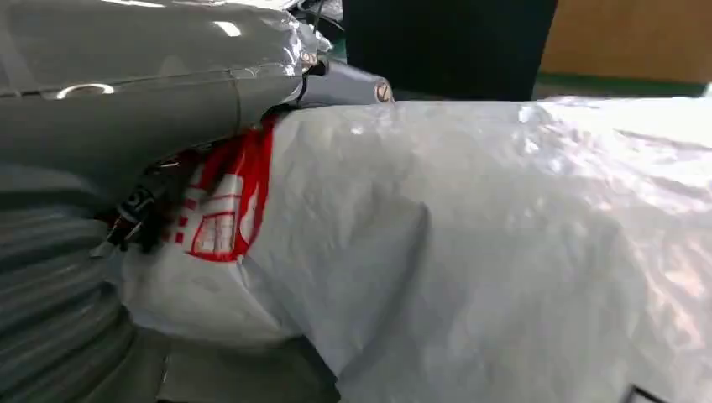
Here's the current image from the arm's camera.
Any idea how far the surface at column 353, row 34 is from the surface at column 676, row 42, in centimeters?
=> roughly 30.8 cm
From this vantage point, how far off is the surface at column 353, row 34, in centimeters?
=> Roughly 30.3 cm.
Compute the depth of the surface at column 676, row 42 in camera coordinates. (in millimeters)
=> Roughly 338 mm from the viewpoint.
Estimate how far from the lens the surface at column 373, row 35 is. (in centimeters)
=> Estimated at 29.6 cm.
